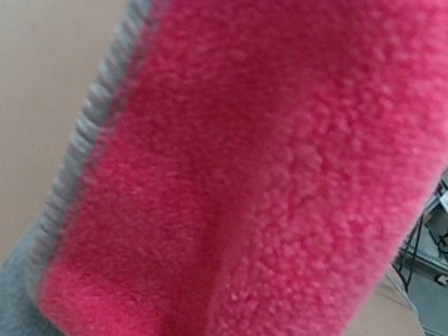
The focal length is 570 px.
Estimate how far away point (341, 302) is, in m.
0.122
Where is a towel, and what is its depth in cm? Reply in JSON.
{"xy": [333, 0], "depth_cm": 10.9}
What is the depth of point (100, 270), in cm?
14.5
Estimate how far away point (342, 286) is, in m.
0.121
